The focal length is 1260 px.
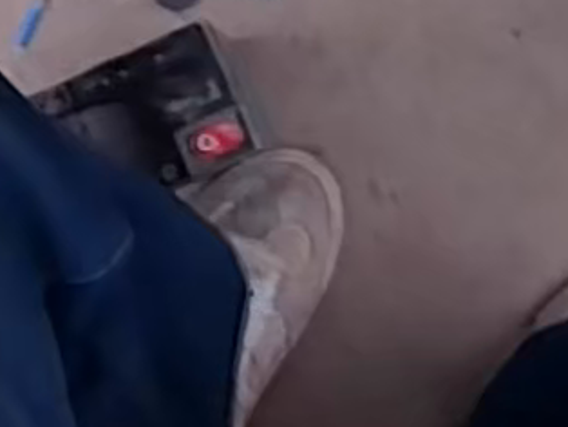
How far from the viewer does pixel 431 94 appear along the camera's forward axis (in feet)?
2.600

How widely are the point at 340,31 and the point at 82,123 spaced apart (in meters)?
0.217

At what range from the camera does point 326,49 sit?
79.1cm

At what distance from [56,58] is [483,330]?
1.058 feet

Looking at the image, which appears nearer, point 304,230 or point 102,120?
point 102,120

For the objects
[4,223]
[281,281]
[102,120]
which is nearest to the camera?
[4,223]

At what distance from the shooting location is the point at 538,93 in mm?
781

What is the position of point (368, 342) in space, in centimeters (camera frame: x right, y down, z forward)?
(5.3, 8.2, 81.0)

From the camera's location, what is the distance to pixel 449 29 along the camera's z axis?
30.90 inches

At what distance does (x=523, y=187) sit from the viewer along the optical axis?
79.1cm

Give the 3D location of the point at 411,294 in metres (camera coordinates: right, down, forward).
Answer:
(0.081, 0.051, 0.808)

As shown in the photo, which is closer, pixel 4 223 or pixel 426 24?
pixel 4 223

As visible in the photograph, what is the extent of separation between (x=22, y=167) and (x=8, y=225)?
2.4 centimetres

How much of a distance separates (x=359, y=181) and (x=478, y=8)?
0.131m

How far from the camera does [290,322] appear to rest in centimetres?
75.7

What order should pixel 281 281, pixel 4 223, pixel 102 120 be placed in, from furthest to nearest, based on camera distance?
1. pixel 281 281
2. pixel 102 120
3. pixel 4 223

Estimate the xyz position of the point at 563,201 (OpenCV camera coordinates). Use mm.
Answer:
(173, -8, 786)

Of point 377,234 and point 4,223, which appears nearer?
point 4,223

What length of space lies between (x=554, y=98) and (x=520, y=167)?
4.7 cm

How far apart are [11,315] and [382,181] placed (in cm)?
40.3

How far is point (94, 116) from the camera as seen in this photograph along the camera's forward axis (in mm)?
638

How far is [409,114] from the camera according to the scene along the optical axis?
2.606ft

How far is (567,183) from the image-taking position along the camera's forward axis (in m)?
0.785
